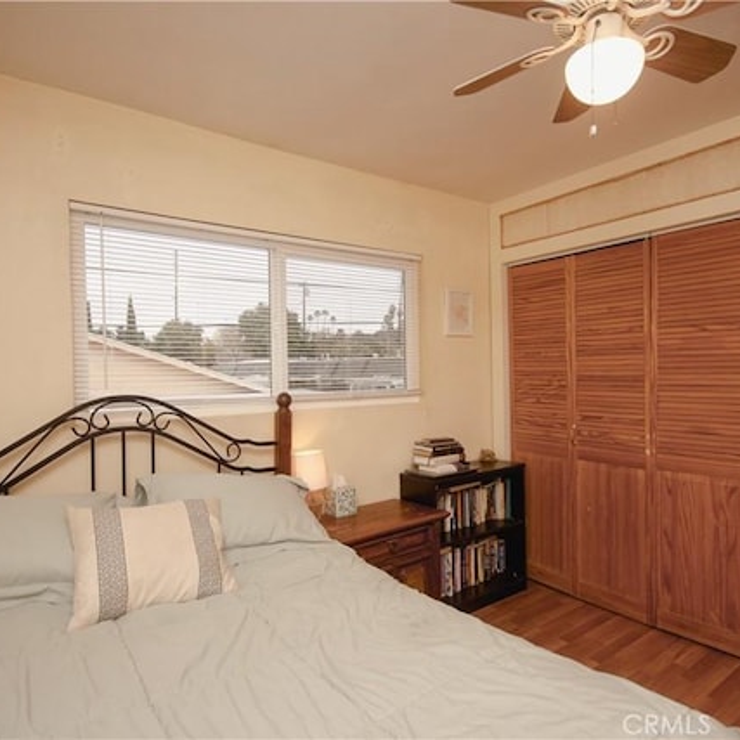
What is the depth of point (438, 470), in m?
2.975
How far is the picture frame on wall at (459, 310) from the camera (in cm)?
330.5
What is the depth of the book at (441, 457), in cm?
303.1
